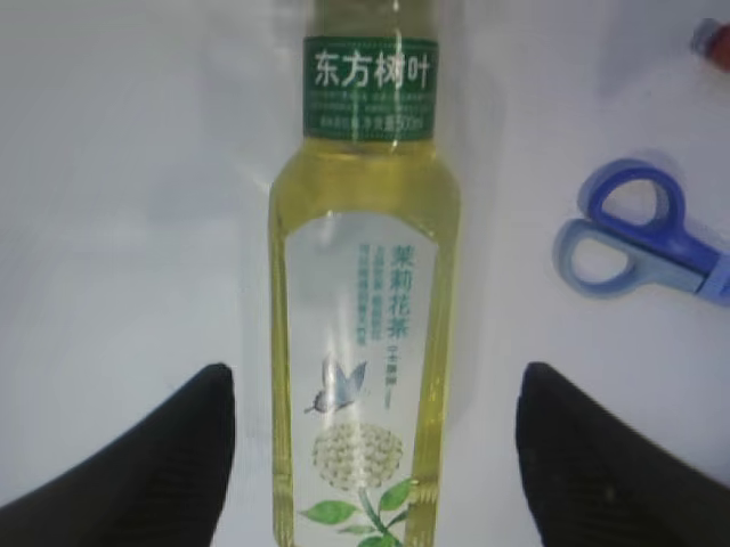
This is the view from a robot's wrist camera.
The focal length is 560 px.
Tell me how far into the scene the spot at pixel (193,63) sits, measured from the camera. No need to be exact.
Maybe 203 mm.
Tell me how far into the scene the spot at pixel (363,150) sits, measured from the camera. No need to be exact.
Maybe 159 mm.
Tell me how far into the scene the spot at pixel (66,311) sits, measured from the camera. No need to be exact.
Maybe 235 mm.
